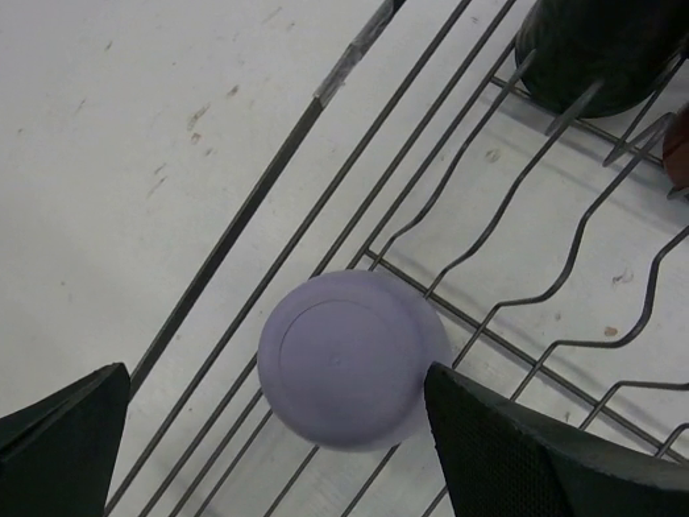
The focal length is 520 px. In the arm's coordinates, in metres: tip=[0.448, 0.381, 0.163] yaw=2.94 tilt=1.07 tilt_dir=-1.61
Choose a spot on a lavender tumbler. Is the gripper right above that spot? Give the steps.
Lavender tumbler: pixel (351, 344)
Spot straight below the gripper: (285, 365)
Error right in the picture ≈ 0.020 m
Error up in the picture ≈ 0.006 m
Picture right, in the arm's axes = (cos(yaw), sin(yaw)) = (cos(2.94), sin(2.94)) = (-0.980, 0.200)
Picture up, in the arm's axes = (-sin(yaw), cos(yaw)) = (-0.200, -0.980)
Move = error right * picture right + error up * picture up = 0.020 * (-0.980, 0.200) + 0.006 * (-0.200, -0.980) = (-0.021, -0.002) m
Goal = tip + move = (0.448, 0.381) + (-0.021, -0.002) = (0.427, 0.379) m
Distance to move = sqrt((-0.021)^2 + (-0.002)^2) = 0.021 m
Lined up (within 0.02 m)? 0.021 >= 0.02, so no
